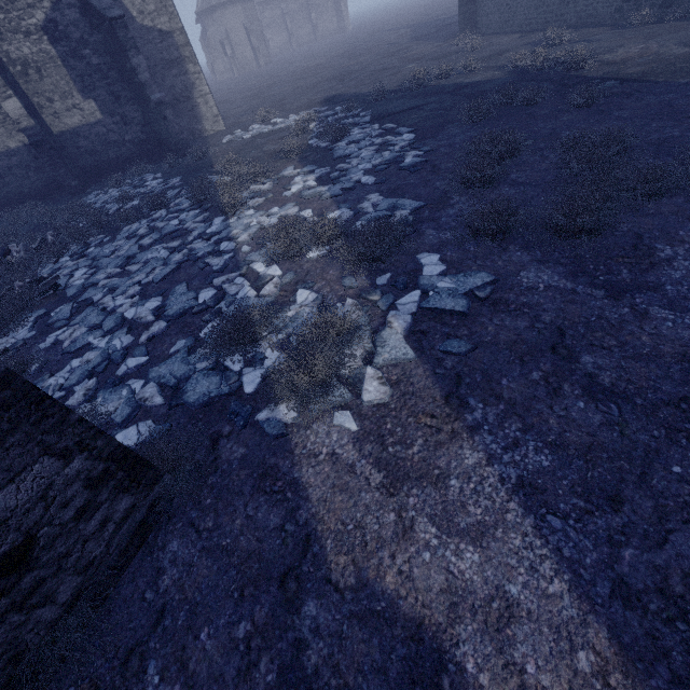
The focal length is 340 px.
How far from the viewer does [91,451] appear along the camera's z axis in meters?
2.69

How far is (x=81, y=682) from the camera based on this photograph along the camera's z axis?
100 inches

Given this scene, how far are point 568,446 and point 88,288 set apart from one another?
29.8 ft

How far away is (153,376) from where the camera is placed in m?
4.77

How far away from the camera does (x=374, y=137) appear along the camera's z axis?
10.7 metres

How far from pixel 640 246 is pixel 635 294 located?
101 centimetres

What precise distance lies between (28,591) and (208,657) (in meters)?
1.33

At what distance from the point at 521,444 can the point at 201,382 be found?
3.71 m

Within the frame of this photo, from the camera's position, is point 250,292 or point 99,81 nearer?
point 250,292

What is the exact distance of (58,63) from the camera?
1378 cm

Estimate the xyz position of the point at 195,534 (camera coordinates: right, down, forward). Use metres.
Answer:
(-1.36, 1.72, 3.14)

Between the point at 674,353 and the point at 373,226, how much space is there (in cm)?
436

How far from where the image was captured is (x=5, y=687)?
2346mm

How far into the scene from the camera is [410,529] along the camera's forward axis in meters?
2.74

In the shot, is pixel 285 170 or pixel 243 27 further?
pixel 243 27

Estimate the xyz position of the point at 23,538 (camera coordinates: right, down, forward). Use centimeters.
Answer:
(-218, 131, 234)

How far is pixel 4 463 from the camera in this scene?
2217 millimetres

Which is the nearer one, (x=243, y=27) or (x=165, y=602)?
(x=165, y=602)

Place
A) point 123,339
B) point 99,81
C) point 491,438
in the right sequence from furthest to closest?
point 99,81 → point 123,339 → point 491,438

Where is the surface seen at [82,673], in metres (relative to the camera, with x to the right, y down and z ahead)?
(-1.88, 2.35, 2.47)

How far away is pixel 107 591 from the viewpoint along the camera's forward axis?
9.59ft

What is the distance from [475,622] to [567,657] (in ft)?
1.68

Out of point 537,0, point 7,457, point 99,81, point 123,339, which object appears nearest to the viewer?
point 7,457
